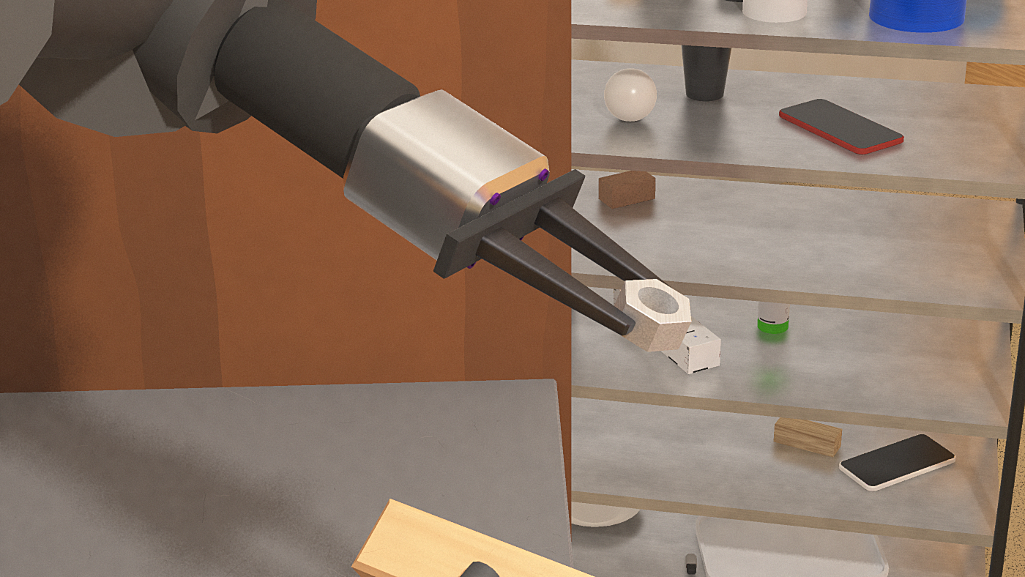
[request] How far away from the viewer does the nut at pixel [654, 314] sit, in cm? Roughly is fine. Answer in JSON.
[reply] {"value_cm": 67}
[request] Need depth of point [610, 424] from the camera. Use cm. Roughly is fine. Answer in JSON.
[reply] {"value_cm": 261}
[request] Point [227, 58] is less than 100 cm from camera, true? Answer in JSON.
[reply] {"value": true}
